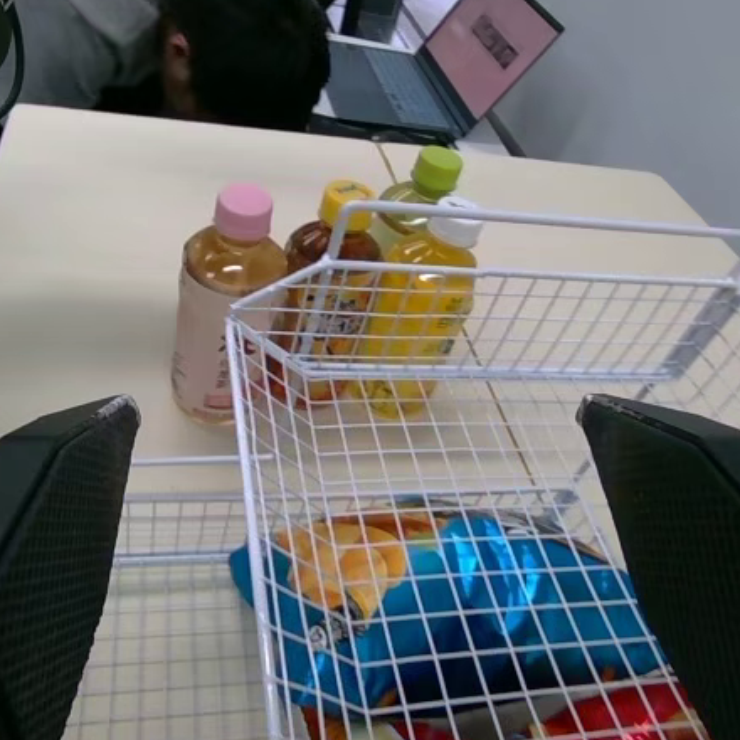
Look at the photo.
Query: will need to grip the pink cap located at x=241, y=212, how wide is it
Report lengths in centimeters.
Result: 3.0
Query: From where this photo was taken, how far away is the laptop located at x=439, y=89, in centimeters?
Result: 129.4
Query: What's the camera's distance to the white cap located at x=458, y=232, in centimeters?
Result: 38.5
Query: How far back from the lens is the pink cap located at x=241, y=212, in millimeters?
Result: 351
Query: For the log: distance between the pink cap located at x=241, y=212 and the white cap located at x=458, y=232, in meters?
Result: 0.129
